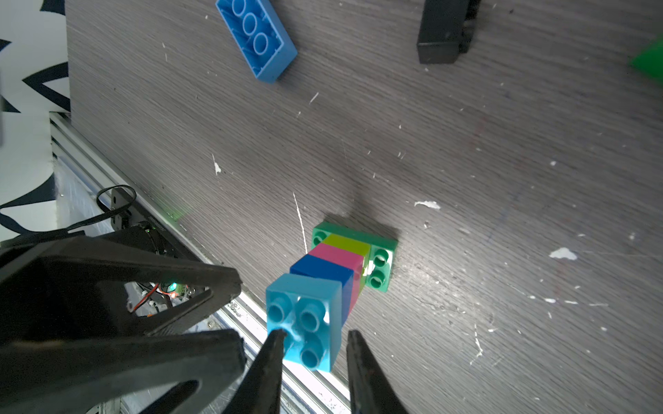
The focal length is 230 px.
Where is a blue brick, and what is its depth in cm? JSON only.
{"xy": [263, 40], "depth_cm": 17.0}
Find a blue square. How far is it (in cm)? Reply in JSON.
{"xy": [311, 266], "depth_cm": 13.1}
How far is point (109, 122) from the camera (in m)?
0.33
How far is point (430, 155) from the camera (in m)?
0.15
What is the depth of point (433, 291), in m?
0.17
